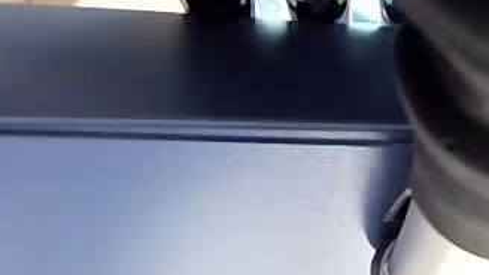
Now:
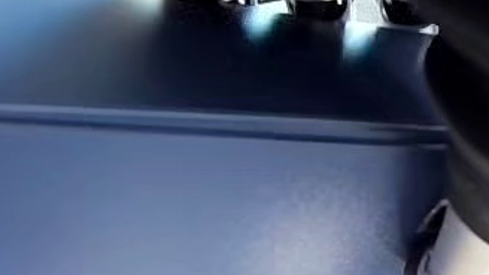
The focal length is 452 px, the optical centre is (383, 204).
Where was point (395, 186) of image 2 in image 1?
moved
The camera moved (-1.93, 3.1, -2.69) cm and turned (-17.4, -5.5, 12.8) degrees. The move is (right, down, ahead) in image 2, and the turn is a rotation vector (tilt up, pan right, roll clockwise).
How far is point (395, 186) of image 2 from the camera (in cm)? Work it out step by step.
In image 1: it moved, so can't triangulate
Depth by eye ~ 8.7 cm
